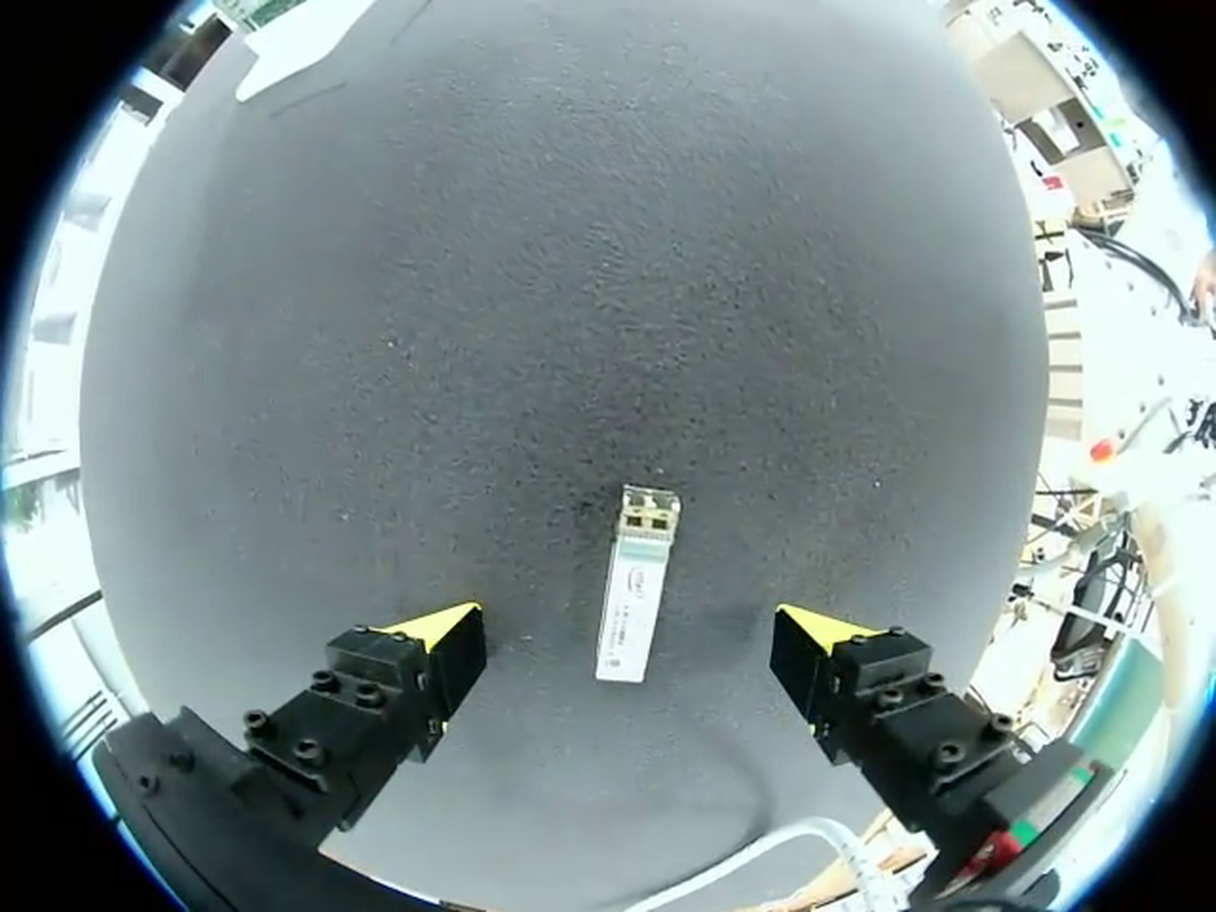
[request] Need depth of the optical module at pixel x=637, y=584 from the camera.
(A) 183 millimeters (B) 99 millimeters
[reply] B
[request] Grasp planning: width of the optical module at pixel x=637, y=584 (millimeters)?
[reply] 14 millimeters
